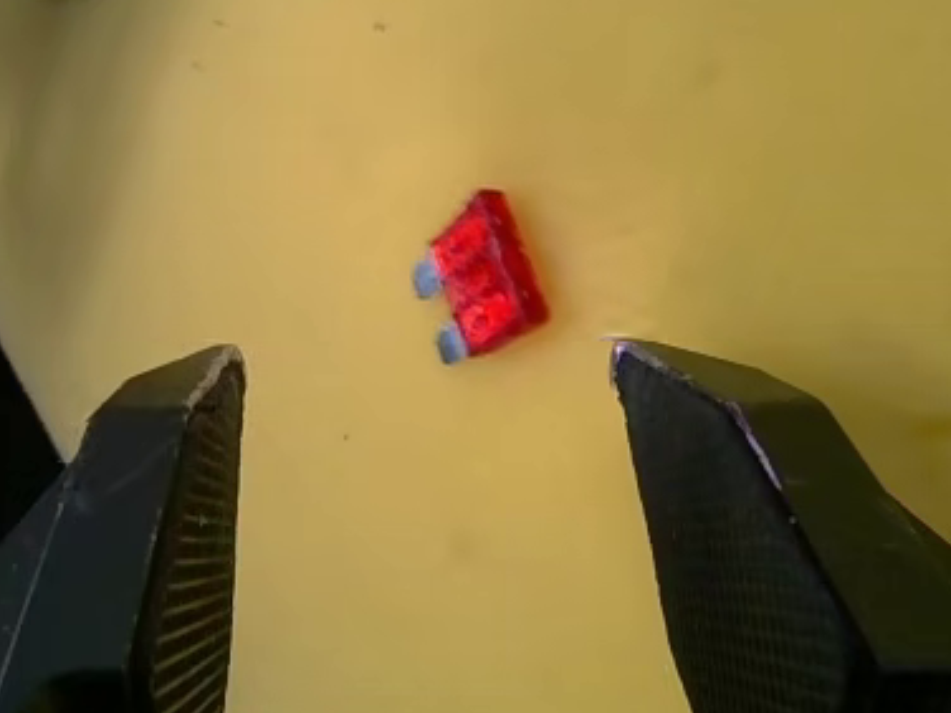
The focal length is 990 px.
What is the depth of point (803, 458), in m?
0.070
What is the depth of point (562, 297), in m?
0.125
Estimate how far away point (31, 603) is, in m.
0.062
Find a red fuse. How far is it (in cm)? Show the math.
Pixel: (476, 264)
Edge pixels: (452, 220), (500, 346)
Span in the image = sqrt((500 - 452)**2 + (346 - 220)**2) = 135 px
Actual span ~ 1.7 cm
Distance = focal length * actual span / span in the image = 990 * 1.7 / 135 = 12.5 cm
